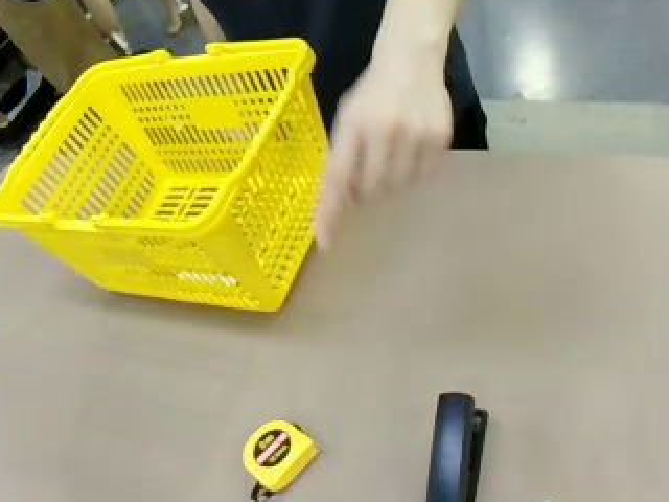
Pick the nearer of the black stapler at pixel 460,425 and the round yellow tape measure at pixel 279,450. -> the black stapler
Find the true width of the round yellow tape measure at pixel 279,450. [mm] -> approximately 61 millimetres
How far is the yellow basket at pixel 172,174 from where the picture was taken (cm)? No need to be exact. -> approximately 100 centimetres
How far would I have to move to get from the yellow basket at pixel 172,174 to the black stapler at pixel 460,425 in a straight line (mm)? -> approximately 576 millimetres
